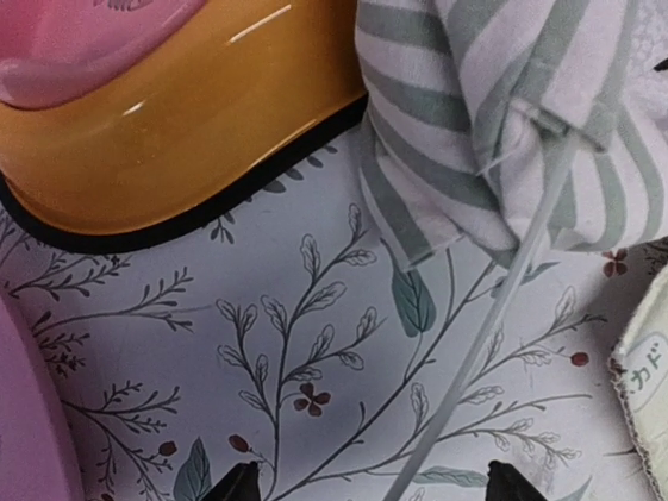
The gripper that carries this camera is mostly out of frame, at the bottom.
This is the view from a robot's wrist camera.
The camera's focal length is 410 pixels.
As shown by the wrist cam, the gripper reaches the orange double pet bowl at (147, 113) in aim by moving up.
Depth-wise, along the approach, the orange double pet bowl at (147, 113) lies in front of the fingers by 57 millimetres.
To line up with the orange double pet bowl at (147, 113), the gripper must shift left.
